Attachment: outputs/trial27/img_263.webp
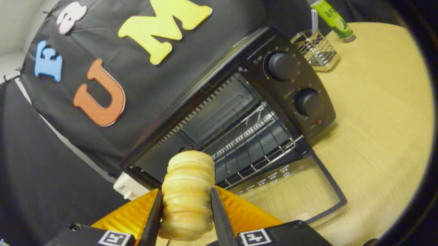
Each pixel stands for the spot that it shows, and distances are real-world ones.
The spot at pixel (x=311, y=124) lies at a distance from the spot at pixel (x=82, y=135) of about 99.5 cm.
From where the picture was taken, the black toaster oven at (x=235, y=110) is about 41.7 cm away.
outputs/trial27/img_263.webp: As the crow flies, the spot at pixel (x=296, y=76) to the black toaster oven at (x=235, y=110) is 25.1 cm.
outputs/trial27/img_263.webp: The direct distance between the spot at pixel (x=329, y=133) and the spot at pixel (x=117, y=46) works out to 81.2 cm.
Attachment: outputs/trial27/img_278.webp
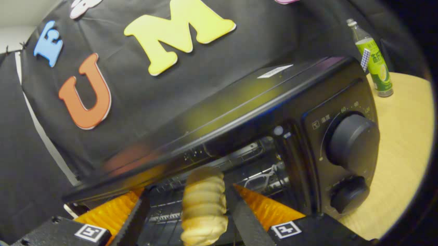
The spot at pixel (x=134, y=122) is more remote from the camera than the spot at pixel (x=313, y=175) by 43.8 cm.
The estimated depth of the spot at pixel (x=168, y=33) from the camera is 48.6 cm.
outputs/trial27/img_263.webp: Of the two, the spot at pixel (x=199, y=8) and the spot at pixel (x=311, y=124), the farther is the spot at pixel (x=199, y=8).
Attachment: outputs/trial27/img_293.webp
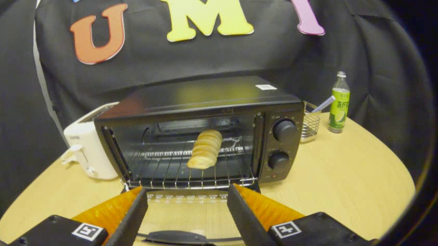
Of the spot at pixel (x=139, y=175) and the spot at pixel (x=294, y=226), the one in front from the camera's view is the spot at pixel (x=294, y=226).
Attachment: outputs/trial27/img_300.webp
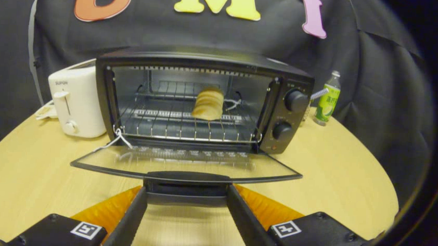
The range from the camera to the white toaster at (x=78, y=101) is 22.5 cm.
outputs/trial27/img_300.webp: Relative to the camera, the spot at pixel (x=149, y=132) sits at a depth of 27.7 cm.
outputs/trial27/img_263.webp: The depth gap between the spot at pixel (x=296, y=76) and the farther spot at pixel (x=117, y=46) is 41.0 cm.
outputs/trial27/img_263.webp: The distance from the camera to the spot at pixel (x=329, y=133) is 22.6 cm.
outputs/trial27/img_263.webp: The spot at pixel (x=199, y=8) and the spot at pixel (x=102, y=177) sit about 103.7 cm from each other.
